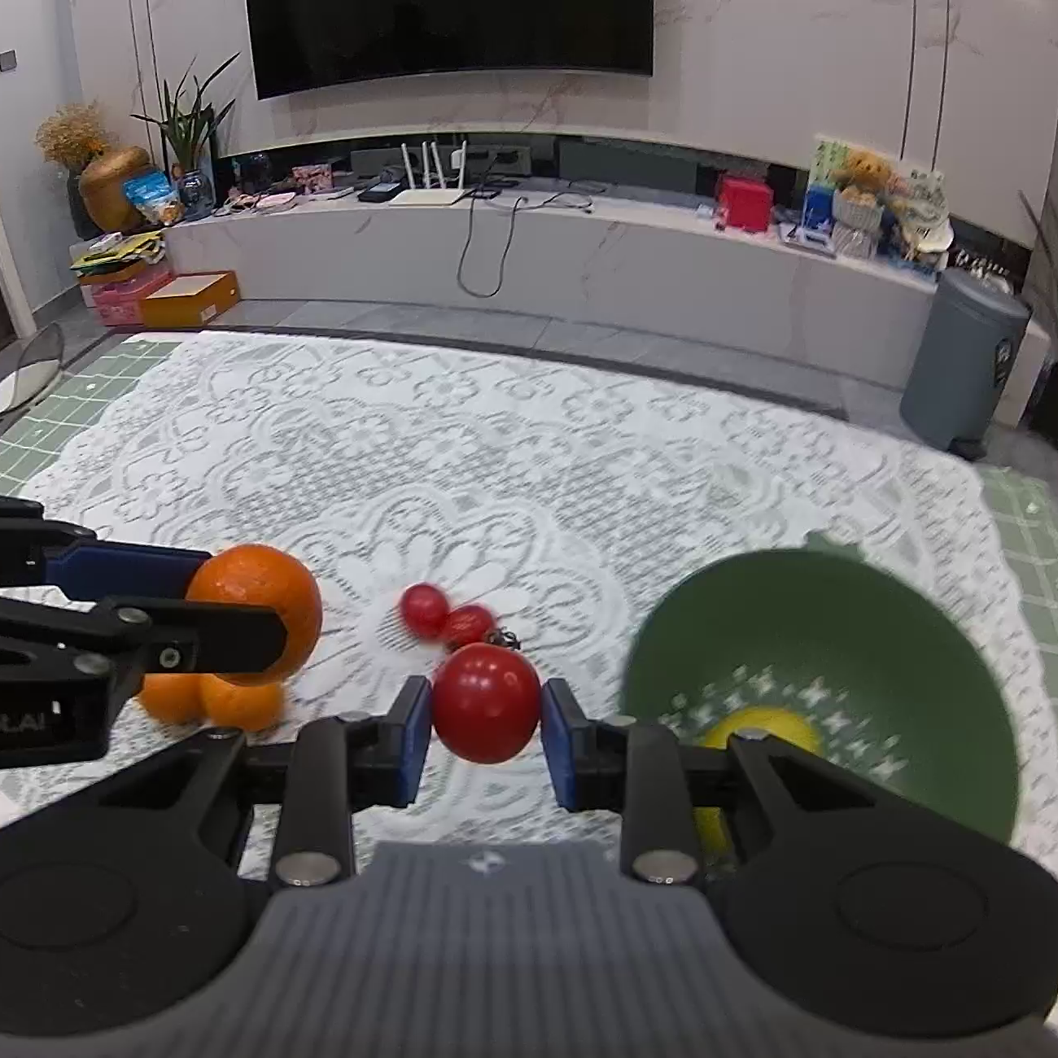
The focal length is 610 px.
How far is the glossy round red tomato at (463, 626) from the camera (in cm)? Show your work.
Real size ~ 2.9 cm
Edges: (442, 632), (494, 618)
Size in the image = sqrt((494 - 442)**2 + (632 - 618)**2) = 54 px
Depth = focal length * real size / size in the image = 610 * 2.9 / 54 = 32.8 cm
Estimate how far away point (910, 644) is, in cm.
25.7
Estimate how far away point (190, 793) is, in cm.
7.0
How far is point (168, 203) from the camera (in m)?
1.717
